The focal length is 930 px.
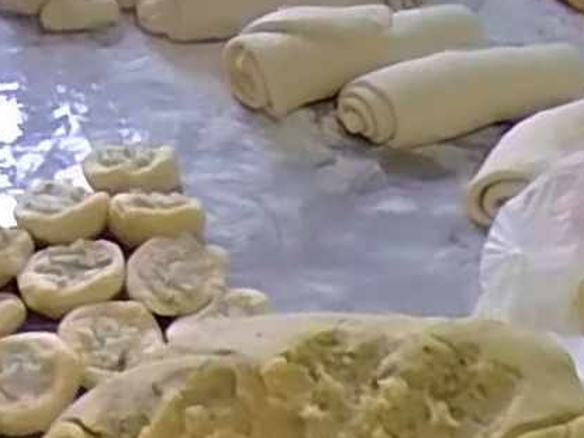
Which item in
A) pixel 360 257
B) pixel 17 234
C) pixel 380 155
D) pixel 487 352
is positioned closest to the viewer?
pixel 487 352

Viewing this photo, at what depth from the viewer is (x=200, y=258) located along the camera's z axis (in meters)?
0.499

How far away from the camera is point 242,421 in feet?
1.124

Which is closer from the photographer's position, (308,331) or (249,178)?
(308,331)

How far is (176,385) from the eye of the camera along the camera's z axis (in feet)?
1.158

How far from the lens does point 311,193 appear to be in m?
0.583

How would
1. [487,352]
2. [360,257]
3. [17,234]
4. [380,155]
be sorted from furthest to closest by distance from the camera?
1. [380,155]
2. [360,257]
3. [17,234]
4. [487,352]

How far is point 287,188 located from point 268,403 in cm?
25.6

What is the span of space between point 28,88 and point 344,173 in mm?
220

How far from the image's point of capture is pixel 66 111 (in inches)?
24.25

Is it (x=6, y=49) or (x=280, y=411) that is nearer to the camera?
(x=280, y=411)

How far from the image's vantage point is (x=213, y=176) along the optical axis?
58.9 centimetres

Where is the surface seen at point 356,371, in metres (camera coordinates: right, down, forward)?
(0.024, 0.056, 0.346)

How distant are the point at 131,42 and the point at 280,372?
0.400 metres

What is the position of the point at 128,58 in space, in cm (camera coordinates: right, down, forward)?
(-11.7, -11.5, 66.5)

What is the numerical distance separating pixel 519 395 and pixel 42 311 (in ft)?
0.818

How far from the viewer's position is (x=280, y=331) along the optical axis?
0.358 m

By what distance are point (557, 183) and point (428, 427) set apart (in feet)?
0.546

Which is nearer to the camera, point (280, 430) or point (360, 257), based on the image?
point (280, 430)

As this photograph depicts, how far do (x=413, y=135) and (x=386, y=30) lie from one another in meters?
0.081

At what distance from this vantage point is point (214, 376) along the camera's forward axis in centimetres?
35.0

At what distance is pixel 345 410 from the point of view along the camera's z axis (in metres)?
0.336

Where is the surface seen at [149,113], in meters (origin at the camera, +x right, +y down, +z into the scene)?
(-0.095, -0.071, 0.623)
